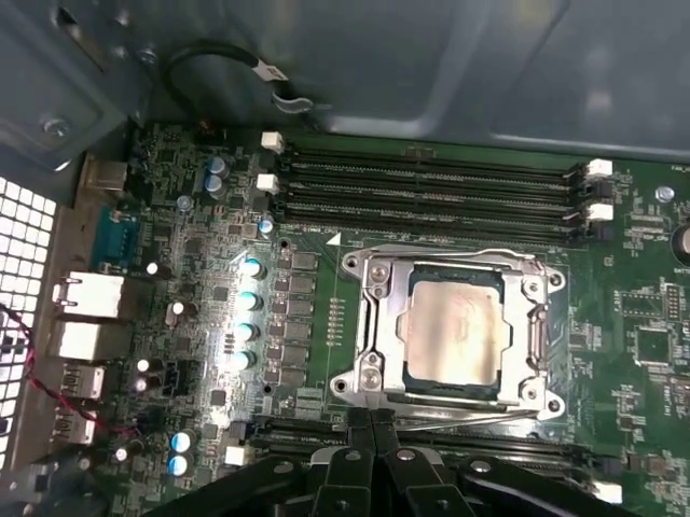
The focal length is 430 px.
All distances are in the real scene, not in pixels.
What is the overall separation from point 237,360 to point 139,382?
0.041 metres

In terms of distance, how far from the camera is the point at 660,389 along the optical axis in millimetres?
188

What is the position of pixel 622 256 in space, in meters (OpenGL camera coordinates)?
(0.131, 0.003, -0.198)

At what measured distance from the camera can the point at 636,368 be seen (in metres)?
0.189

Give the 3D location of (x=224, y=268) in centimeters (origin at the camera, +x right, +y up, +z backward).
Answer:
(-5.4, -0.3, -19.8)

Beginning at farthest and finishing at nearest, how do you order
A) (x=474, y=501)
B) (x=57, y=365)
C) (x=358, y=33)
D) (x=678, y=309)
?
(x=678, y=309), (x=57, y=365), (x=358, y=33), (x=474, y=501)

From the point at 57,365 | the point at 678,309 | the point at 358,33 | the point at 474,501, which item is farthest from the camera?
the point at 678,309

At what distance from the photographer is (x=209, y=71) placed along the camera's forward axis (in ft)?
0.556

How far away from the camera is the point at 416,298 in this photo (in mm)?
188

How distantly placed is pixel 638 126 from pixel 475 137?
0.220 ft

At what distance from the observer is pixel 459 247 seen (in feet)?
0.648

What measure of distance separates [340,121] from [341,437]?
145mm

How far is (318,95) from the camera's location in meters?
0.187

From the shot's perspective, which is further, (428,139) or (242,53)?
(428,139)

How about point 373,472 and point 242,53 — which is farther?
point 242,53

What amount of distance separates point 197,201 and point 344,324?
0.298ft

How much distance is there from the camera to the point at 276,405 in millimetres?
188

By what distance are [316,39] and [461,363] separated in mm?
140

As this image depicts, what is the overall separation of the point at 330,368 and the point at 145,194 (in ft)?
0.386

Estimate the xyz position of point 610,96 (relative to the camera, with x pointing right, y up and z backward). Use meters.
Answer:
(0.103, 0.064, -0.163)

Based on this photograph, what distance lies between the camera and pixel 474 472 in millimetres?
103

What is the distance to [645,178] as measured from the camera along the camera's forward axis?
0.204 m

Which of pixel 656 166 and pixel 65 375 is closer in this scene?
pixel 65 375
